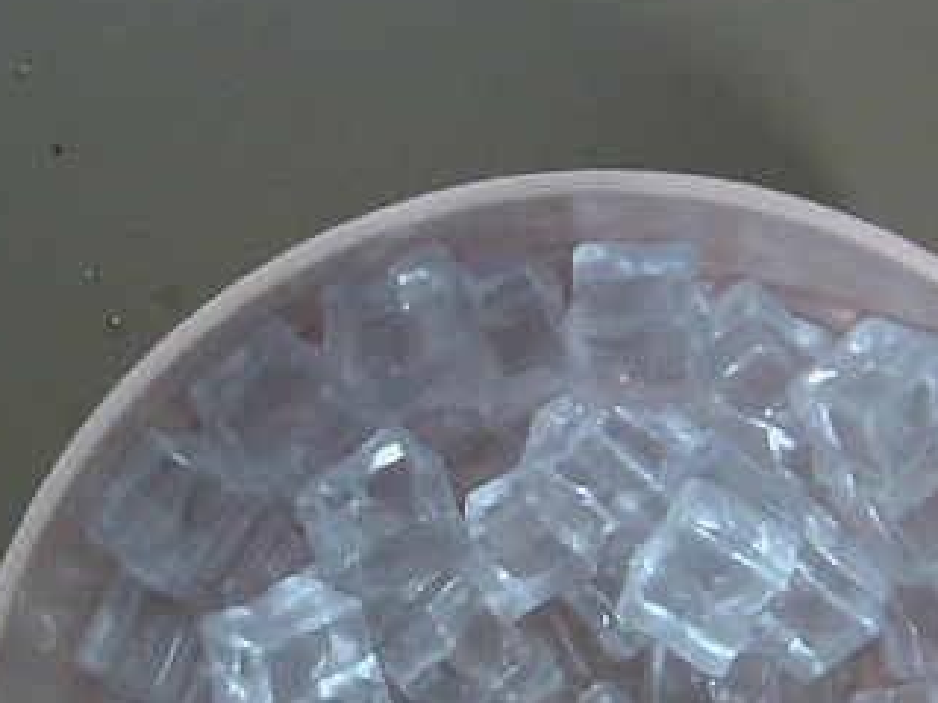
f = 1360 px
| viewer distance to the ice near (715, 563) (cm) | 24 |
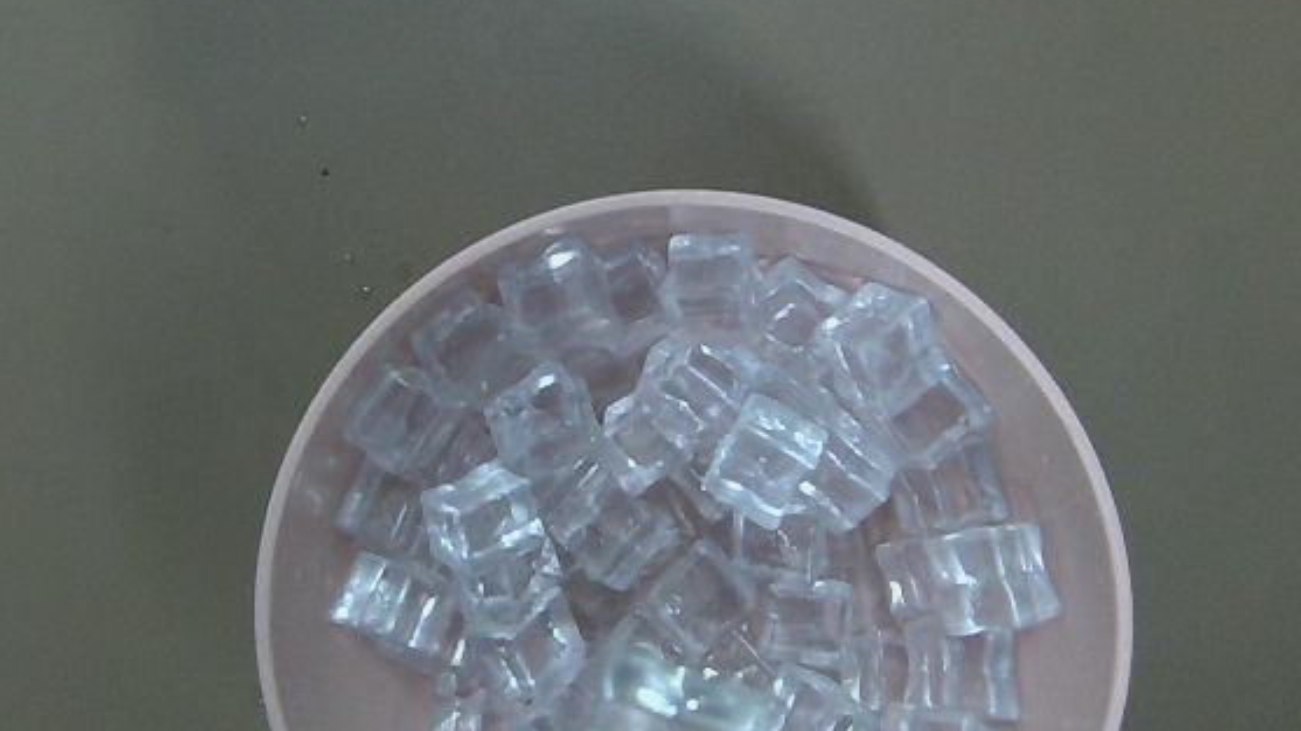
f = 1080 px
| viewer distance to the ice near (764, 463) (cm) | 28 |
